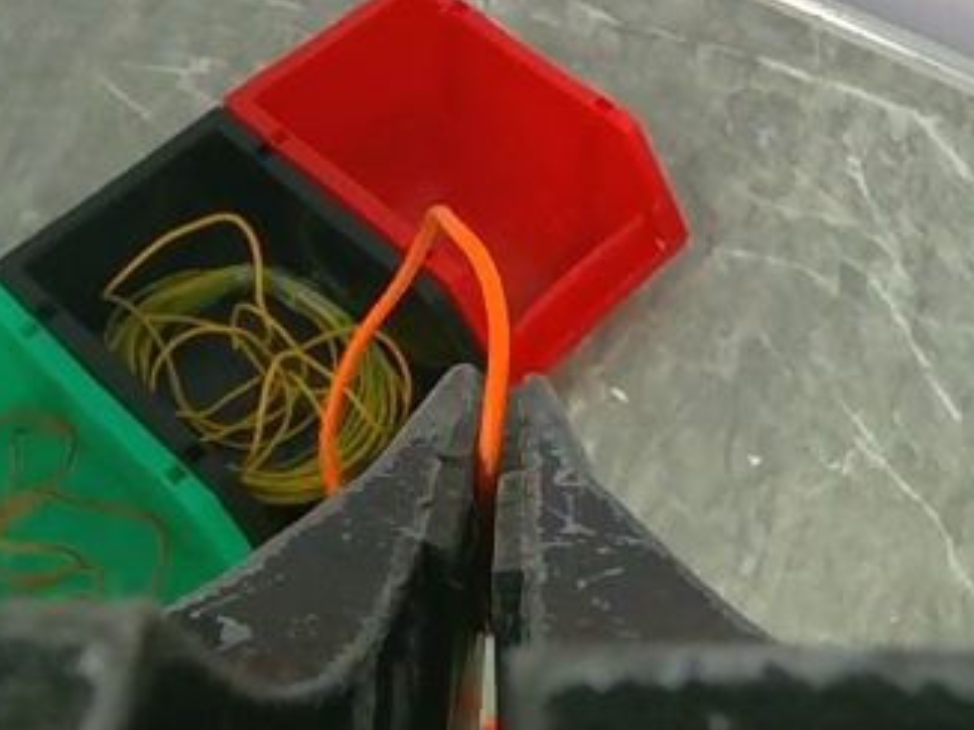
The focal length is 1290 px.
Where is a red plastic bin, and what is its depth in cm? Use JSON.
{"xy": [412, 105], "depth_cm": 65.1}
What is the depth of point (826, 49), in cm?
71.0
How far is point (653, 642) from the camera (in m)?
0.076
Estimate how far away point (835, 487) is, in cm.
56.6
